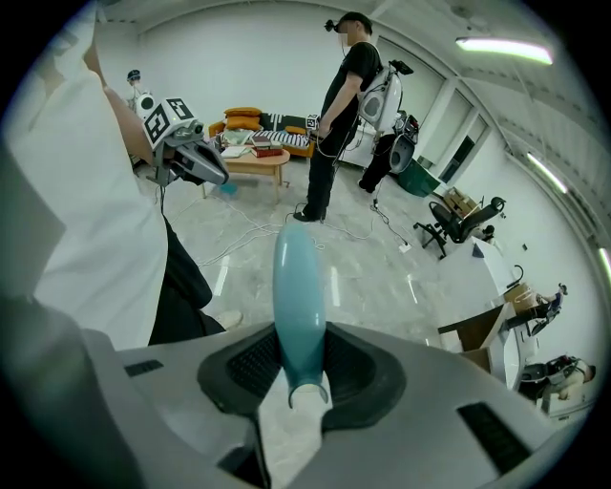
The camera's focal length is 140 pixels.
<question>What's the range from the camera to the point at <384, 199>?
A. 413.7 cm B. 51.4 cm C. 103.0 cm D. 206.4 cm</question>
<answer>D. 206.4 cm</answer>
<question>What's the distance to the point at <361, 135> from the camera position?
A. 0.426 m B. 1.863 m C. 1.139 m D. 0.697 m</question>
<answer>B. 1.863 m</answer>
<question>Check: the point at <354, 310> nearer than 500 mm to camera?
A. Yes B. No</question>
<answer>B. No</answer>
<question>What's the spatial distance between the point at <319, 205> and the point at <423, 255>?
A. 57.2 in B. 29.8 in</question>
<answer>A. 57.2 in</answer>
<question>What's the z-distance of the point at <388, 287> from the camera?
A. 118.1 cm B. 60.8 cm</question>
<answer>A. 118.1 cm</answer>
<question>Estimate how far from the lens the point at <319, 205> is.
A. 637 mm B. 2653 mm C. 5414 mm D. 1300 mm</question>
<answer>D. 1300 mm</answer>
